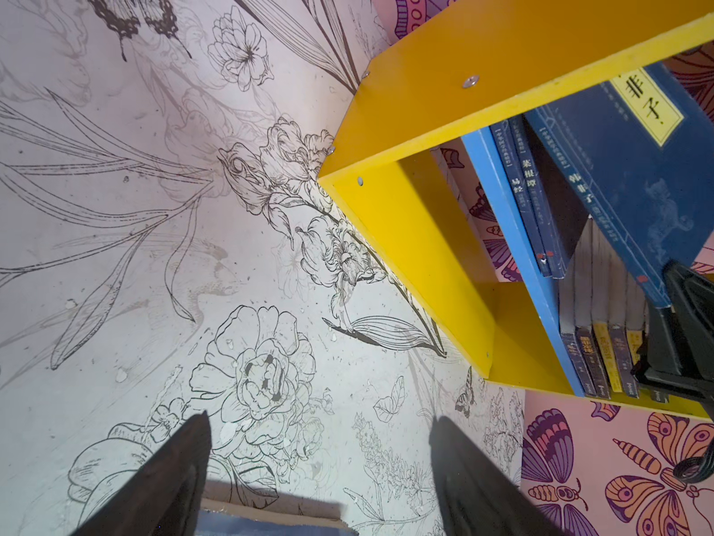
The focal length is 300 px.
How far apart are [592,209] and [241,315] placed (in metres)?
0.269

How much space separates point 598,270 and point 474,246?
0.704ft

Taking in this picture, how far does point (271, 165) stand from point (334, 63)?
0.160 m

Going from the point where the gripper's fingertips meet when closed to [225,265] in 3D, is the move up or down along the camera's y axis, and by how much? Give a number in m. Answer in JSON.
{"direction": "up", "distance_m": 0.051}

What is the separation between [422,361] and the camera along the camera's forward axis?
0.424 metres

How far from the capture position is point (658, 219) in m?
0.261

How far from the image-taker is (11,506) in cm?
11.8

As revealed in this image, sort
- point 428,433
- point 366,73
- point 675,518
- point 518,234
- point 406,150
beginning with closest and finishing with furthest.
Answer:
1. point 406,150
2. point 518,234
3. point 366,73
4. point 428,433
5. point 675,518

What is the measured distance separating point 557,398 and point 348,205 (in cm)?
80.0

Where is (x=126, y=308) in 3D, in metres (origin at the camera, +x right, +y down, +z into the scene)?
(-0.133, 0.022, 0.158)

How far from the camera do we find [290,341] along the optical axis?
9.82 inches

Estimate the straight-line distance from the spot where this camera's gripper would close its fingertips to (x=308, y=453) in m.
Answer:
0.191

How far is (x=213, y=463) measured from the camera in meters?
0.192

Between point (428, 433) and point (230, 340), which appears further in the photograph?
point (428, 433)

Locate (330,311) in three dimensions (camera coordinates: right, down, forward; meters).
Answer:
(-0.028, 0.039, 0.290)

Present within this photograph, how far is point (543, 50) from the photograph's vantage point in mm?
189

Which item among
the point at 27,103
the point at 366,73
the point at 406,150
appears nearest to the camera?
the point at 27,103

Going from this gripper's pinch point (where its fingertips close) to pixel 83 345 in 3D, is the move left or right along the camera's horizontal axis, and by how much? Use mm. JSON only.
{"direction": "left", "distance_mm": 130}

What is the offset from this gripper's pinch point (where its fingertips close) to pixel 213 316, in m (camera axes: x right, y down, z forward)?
(-0.087, -0.017, 0.104)

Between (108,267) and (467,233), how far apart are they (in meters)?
0.538

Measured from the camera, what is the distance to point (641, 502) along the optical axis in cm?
67.8

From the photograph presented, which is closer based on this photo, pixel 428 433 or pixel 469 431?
pixel 428 433

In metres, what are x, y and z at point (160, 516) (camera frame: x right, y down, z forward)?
(-0.044, 0.053, 0.064)

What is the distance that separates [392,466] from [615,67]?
0.365 meters

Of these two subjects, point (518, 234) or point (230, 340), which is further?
point (518, 234)

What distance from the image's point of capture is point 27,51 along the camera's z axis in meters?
0.130

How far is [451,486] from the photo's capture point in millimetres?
87
